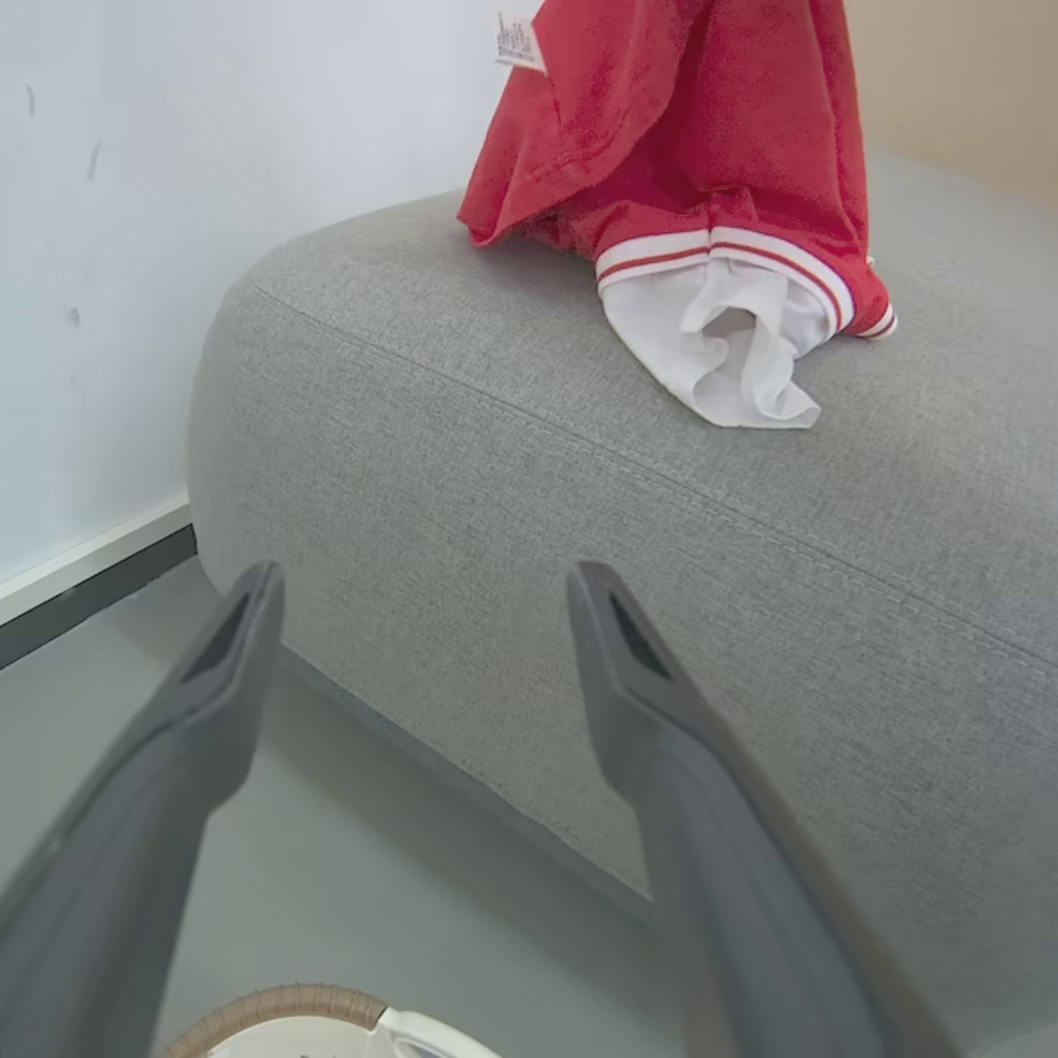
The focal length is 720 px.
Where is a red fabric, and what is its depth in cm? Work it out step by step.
Location: (685, 122)
Opposite edges: (508, 86), (864, 171)
Apparent span = sqrt((864 - 508)**2 + (171 - 86)**2) = 366 px
Physical span ~ 17.1 cm
Distance = focal length * physical span / apparent span = 720 * 17.1 / 366 = 33.6 cm
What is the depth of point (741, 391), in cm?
30.0
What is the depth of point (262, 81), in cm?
50.0
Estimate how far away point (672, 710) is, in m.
0.095
